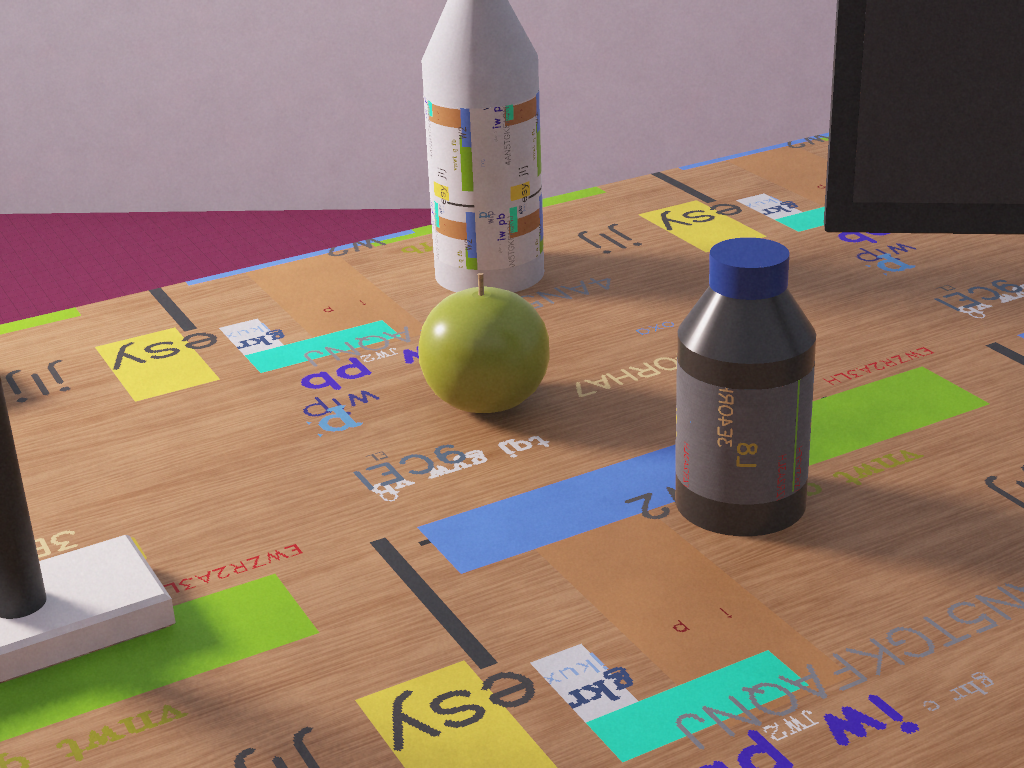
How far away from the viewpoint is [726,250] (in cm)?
59.7

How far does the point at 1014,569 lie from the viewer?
595mm

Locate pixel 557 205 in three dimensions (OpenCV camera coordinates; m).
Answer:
(0.028, -0.109, 0.953)

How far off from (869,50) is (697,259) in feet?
1.15

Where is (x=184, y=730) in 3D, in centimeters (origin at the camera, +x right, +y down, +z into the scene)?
(-11.1, 11.7, 52.9)

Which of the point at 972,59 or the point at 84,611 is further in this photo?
the point at 84,611

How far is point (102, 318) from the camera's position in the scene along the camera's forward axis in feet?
2.72

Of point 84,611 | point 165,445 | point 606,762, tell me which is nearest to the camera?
point 606,762

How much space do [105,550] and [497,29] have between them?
0.34 m

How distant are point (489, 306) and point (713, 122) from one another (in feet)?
7.86

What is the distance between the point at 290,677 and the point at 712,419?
187mm

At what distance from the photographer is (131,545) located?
1.983ft

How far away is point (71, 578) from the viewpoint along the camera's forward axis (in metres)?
0.59

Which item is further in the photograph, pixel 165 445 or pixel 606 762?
pixel 165 445

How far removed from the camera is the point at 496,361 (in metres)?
0.69

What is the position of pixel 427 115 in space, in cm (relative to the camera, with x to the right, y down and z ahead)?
(-4.4, -13.9, 81.1)

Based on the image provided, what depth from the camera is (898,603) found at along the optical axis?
57.8 centimetres

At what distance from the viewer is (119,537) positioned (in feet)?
2.00

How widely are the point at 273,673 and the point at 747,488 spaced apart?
0.20 metres

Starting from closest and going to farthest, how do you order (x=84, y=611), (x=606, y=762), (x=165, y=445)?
(x=606, y=762)
(x=84, y=611)
(x=165, y=445)

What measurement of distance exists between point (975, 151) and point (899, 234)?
1.192 feet

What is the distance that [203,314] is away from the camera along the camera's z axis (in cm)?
82.9
